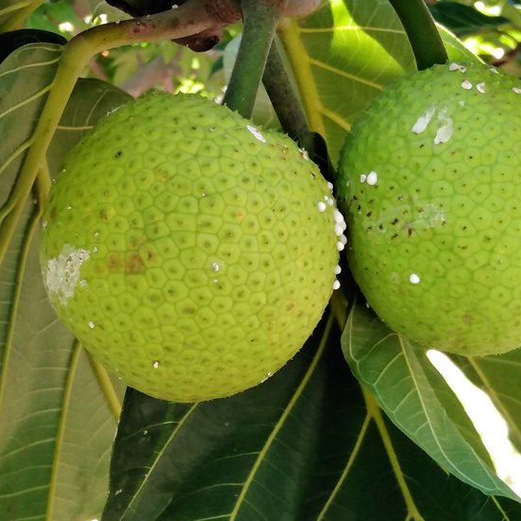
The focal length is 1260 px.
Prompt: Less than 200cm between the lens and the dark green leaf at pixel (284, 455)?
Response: Yes

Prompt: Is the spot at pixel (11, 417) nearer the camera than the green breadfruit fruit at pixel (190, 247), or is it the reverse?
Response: The green breadfruit fruit at pixel (190, 247)

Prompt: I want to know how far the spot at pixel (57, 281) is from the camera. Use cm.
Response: 56.9cm

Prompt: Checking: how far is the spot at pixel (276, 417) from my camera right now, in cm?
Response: 69.2cm

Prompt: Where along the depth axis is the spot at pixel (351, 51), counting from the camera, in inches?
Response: 30.7in

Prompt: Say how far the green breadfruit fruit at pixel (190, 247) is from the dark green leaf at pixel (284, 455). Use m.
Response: 0.198m

